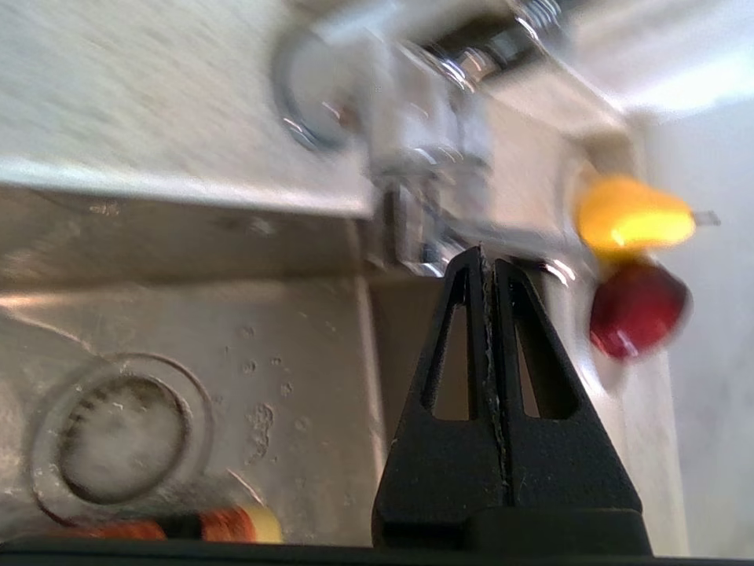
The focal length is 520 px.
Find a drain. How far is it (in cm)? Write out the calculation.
Position in the image: (122, 433)
Endpoints: (99, 386), (142, 494)
Span in the image = sqrt((142 - 99)**2 + (494 - 386)**2) = 116 px
True span ~ 8.4 cm
Distance from the camera = focal length * true span / span in the image = 520 * 8.4 / 116 = 37.7 cm
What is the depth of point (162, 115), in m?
0.18
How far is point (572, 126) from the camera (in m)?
0.46
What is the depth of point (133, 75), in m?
0.17
